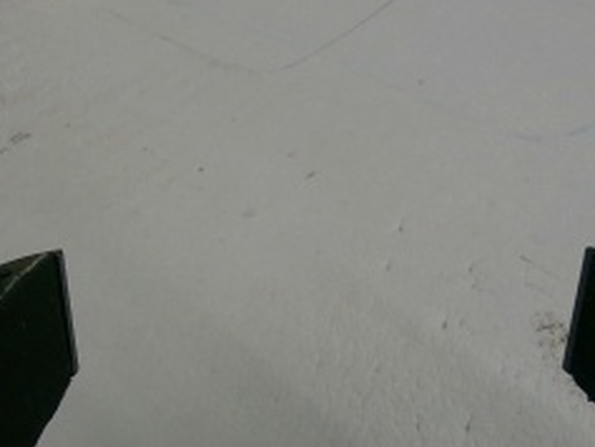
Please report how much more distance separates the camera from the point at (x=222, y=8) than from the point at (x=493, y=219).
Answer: 4.3 in more distance.
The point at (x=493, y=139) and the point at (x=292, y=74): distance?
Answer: Best guess: 3.9 in.
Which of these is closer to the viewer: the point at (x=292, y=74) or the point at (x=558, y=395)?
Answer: The point at (x=558, y=395) is nearer the lens.
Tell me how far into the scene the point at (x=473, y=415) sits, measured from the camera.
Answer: It's 6.0 in away.
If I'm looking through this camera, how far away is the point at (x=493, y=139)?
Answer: Its depth is about 9.5 in.
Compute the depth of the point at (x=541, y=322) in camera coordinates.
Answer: I'd estimate 6.9 in.
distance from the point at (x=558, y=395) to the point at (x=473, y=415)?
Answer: I get 1.0 in.
